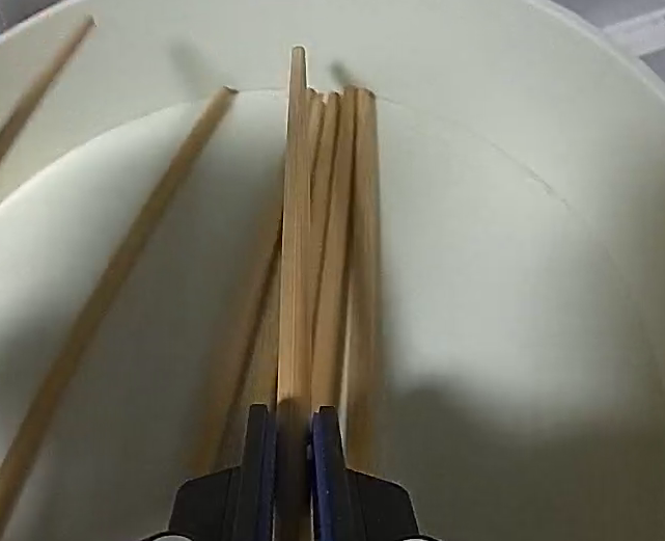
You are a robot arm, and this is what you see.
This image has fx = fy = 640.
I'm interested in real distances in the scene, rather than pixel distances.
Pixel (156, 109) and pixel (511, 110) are 13.5 cm apart.
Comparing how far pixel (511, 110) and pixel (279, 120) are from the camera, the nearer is pixel (511, 110).
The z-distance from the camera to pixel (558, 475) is 14.7 cm.
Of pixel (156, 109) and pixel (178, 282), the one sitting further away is pixel (156, 109).
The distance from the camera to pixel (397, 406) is 16.4 cm.
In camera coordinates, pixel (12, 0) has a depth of 34.7 cm.
